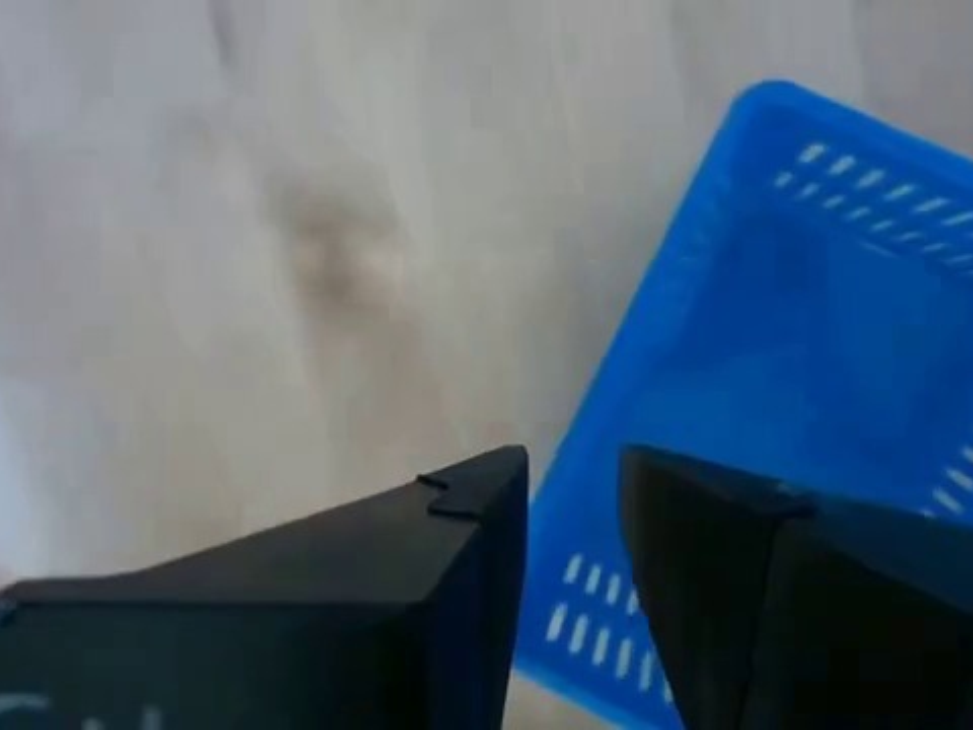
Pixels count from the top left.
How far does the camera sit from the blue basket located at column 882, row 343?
From where the picture was taken, the blue basket located at column 882, row 343 is about 204 mm away.
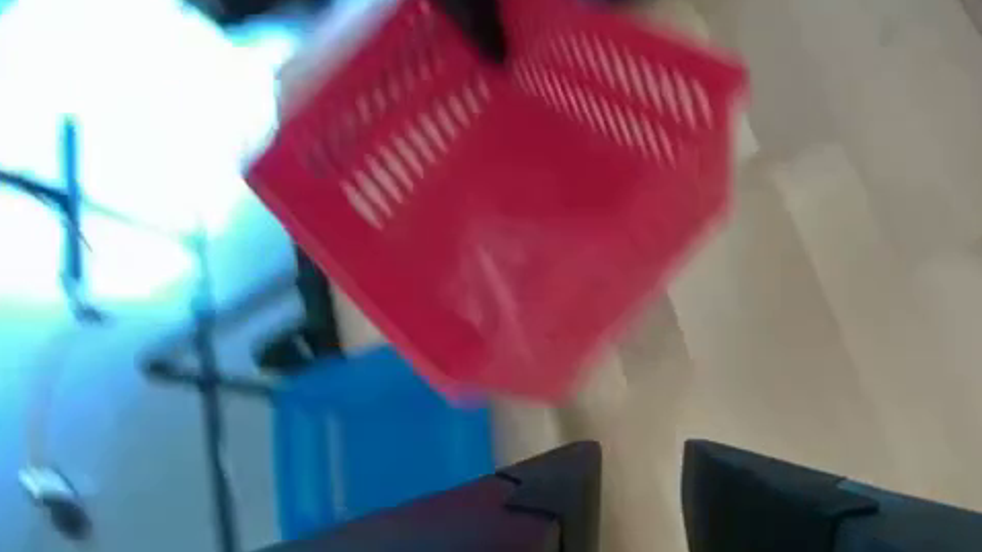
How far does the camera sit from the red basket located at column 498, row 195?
From where the picture was taken, the red basket located at column 498, row 195 is about 265 mm away.
